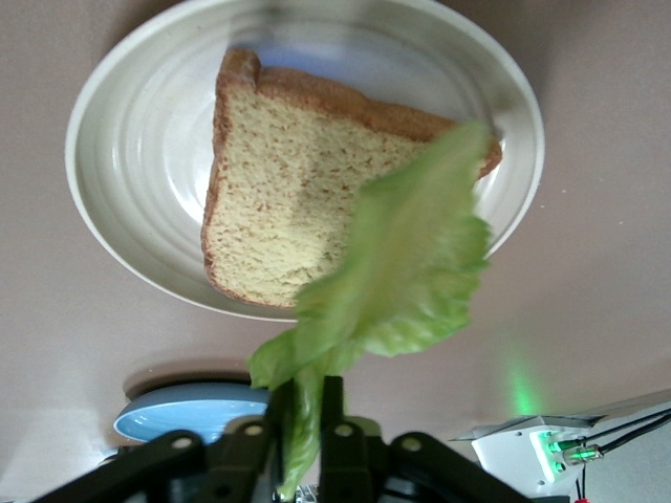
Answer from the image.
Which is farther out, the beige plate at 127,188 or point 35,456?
point 35,456

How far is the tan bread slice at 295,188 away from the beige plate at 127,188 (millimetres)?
79

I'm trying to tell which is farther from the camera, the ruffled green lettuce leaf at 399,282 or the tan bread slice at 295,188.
tan bread slice

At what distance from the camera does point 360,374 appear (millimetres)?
438

